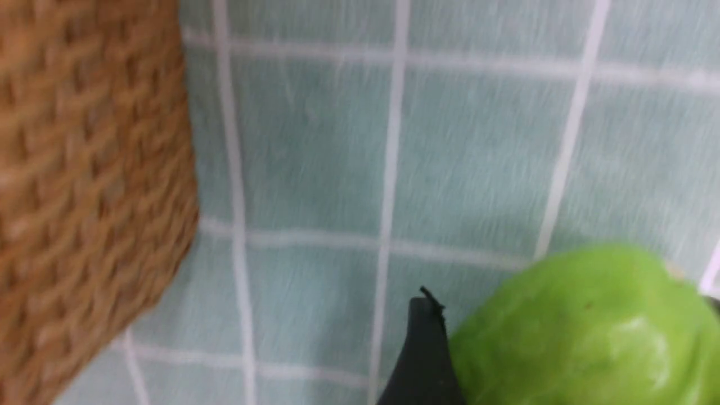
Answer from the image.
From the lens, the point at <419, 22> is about 12 cm away.
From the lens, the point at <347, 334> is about 16 cm away.
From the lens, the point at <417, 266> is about 14 cm away.
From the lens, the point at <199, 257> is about 16 cm away.
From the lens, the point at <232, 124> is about 14 cm away.
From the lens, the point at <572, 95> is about 12 cm away.
